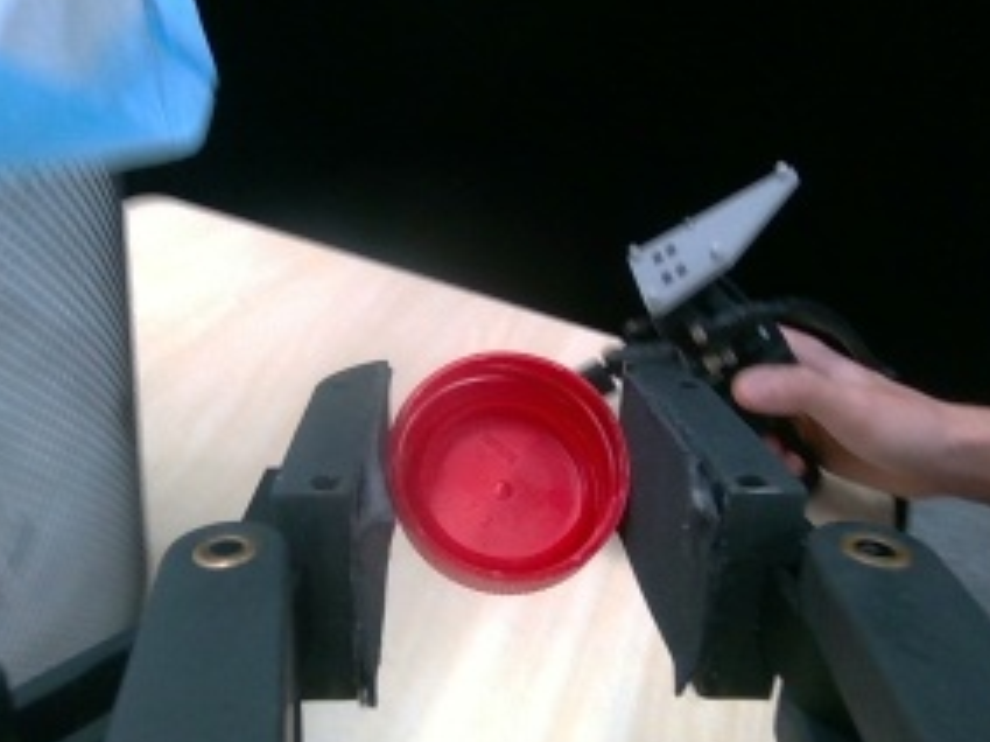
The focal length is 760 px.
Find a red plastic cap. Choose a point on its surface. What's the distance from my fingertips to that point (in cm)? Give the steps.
Where the fingertips would meet: pixel (498, 428), depth ≈ 11.4 cm
Red plastic cap: pixel (508, 456), depth ≈ 10.6 cm
Forward = object depth - fingertip depth = 10.6 - 11.4 = -0.8 cm
Right of the fingertips ≈ 0.1 cm
Down from the fingertips ≈ 0.3 cm
Total distance = sqrt(forward^2 + right^2 + down^2) = sqrt((-0.8)^2 + 0.1^2 + 0.3^2) = 0.9 cm
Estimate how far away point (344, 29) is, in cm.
134.9
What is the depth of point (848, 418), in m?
0.346
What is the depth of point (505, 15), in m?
1.232
